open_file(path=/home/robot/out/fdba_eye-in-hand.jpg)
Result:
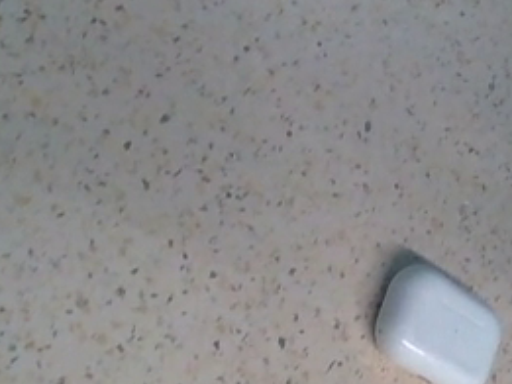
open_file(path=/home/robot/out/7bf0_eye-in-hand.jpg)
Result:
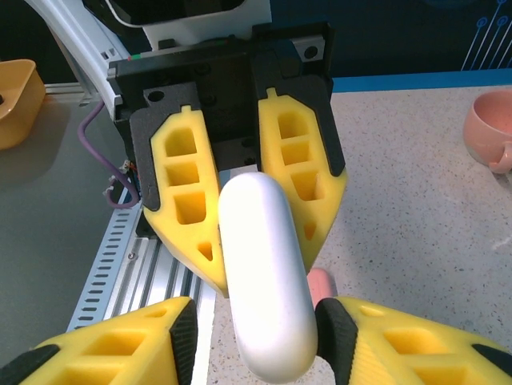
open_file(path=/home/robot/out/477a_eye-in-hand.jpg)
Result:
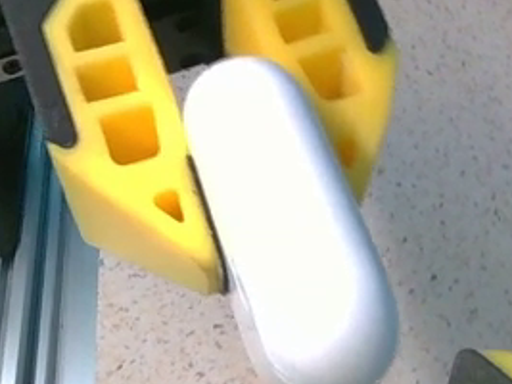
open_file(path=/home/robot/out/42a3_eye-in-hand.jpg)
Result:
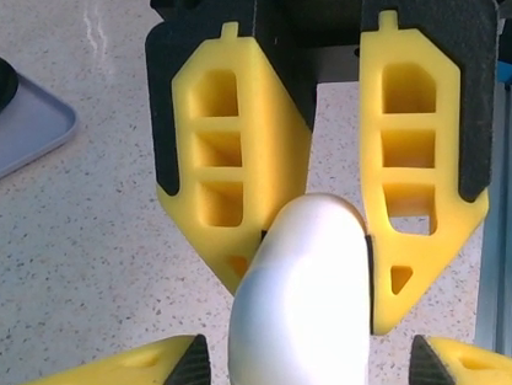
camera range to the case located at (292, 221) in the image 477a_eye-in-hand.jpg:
0.119 meters
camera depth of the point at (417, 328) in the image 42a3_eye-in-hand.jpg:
0.355 meters
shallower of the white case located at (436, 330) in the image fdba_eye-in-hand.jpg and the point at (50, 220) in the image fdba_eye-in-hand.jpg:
the point at (50, 220) in the image fdba_eye-in-hand.jpg
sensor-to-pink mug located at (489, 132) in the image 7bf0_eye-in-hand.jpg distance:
0.422 meters
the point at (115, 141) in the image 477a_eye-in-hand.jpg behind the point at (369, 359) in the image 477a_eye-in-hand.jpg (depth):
0.023 meters
